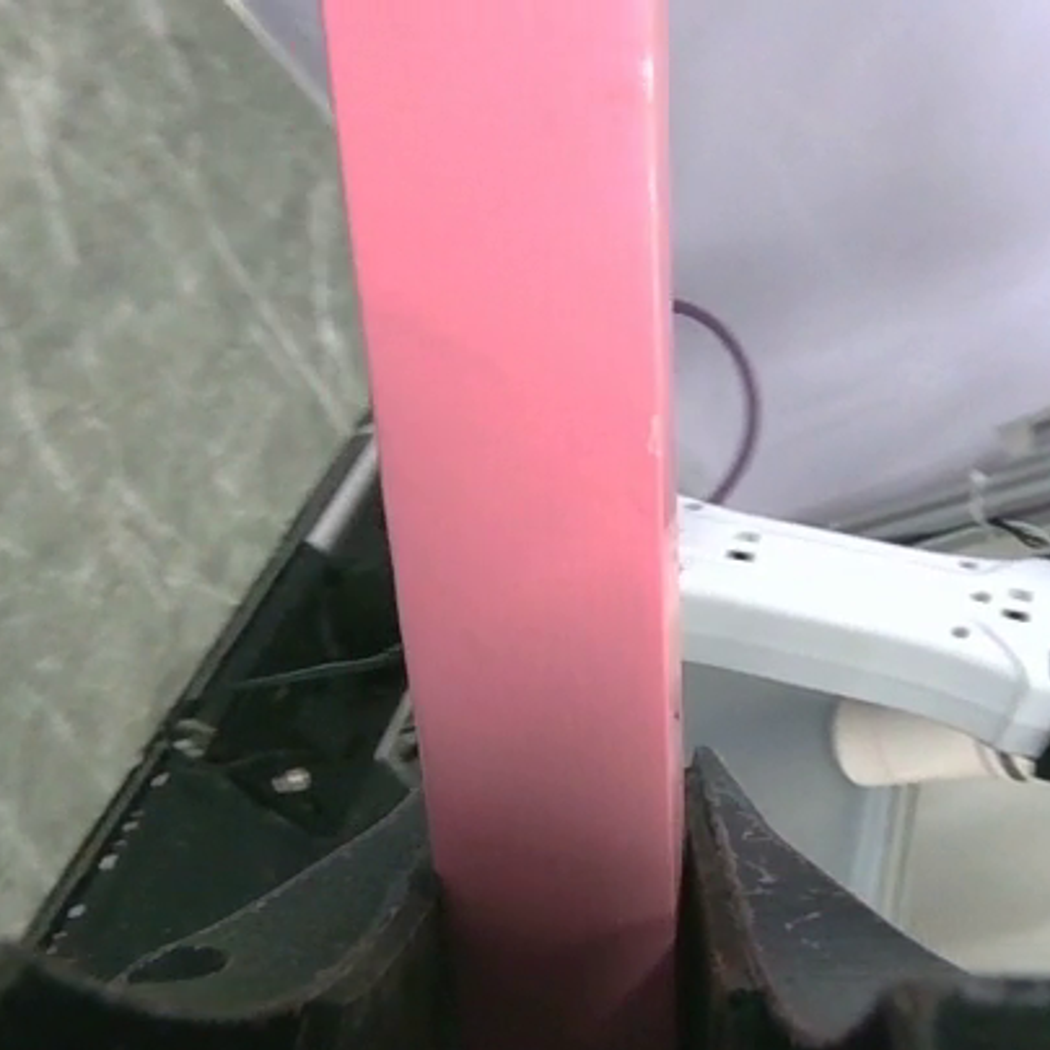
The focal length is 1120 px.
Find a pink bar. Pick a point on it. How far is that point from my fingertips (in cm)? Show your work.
Where the fingertips would meet: at (599, 761), depth ≈ 14.9 cm
Pink bar: at (499, 92), depth ≈ 7.0 cm
Forward = object depth - fingertip depth = 7.0 - 14.9 = -7.9 cm
Right of the fingertips ≈ -0.3 cm
Down from the fingertips ≈ -5.1 cm
Total distance = √(forward² + right² + down²) = √((-7.9)² + (-0.3)² + (-5.1)²) = 9.4 cm
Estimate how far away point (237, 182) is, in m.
0.544
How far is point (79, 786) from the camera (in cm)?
42.3
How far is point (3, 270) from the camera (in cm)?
44.3
